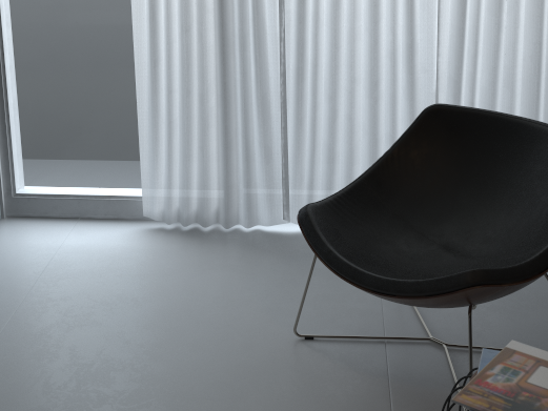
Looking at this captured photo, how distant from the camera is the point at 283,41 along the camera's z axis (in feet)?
12.1

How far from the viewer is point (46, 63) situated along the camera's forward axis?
3935 millimetres

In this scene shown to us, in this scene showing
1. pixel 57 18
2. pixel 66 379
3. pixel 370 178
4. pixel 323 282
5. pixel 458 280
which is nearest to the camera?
pixel 458 280

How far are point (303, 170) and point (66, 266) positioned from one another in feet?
3.41

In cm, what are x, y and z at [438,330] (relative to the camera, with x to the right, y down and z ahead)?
(54, 40, 324)

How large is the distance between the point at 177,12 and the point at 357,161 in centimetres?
96

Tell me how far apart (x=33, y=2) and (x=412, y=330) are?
6.68 feet

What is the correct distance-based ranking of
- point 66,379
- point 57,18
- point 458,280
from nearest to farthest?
point 458,280
point 66,379
point 57,18

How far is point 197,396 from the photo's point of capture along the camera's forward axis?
2877 mm

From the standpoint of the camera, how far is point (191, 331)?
10.6ft

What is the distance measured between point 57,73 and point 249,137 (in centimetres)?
89

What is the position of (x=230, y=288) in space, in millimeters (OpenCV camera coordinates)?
(-162, 302, 3518)

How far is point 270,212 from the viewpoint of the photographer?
3.98m

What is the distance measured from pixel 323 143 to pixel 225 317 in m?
0.93

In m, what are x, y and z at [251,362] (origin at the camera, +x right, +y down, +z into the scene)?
(-0.07, 0.49, 3.06)

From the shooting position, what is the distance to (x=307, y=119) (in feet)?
12.6

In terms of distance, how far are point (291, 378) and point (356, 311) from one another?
48cm

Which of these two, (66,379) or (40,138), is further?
(40,138)

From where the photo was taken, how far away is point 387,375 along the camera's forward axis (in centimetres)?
299

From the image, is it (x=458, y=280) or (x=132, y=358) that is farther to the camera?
(x=132, y=358)

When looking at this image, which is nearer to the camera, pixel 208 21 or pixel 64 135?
pixel 208 21

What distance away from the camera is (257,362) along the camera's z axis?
3.06 meters

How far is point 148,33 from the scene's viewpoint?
3.74m
